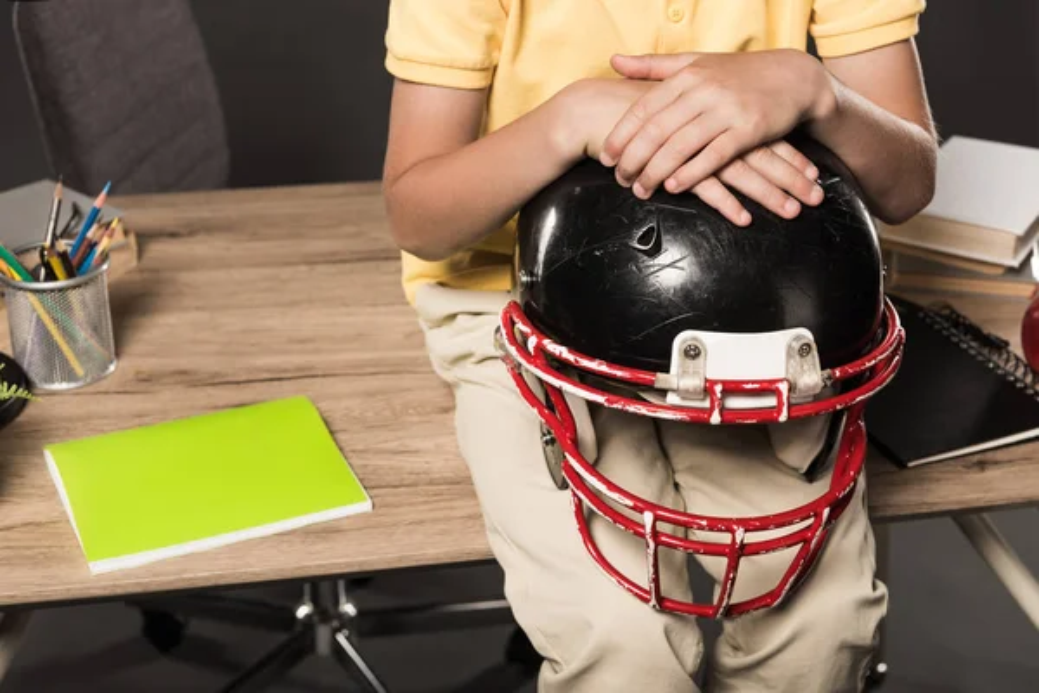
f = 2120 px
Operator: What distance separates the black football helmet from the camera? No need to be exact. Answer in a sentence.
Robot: It's about 1.3 meters away.
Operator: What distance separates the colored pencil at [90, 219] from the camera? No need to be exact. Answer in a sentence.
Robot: It's about 1.6 meters away.
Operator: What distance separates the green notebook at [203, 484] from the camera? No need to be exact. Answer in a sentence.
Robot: It's about 1.5 meters away.
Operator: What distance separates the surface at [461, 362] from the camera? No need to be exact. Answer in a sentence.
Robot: It's about 1.5 meters away.
